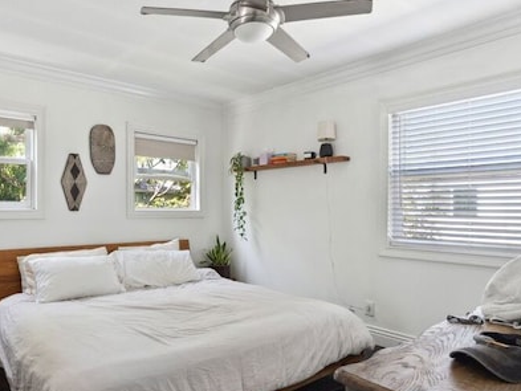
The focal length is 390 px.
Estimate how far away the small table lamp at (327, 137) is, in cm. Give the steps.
Edge pixels: (326, 120), (326, 157)
Physical size: about 35.6 cm
Size in pixels = 157 - 120 = 37 px
Distance from the camera = focal length * physical size / size in pixels = 390 * 35.6 / 37 = 375.2 cm
